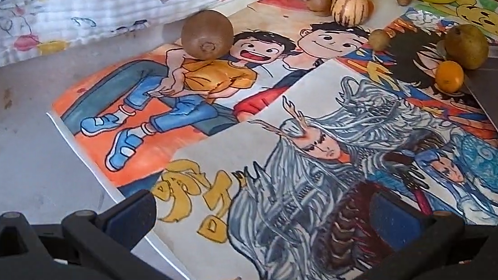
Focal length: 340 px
Can you tell me whether the round brown kiwi fruit near (206, 38) or the small orange near (449, 72) is smaller in real life? Return JSON.

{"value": "small orange"}

Which way across the photo must the small orange near (449, 72) be dragged so that it reaches the round brown kiwi fruit near (206, 38)? Answer right or left. Return JSON.

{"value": "left"}

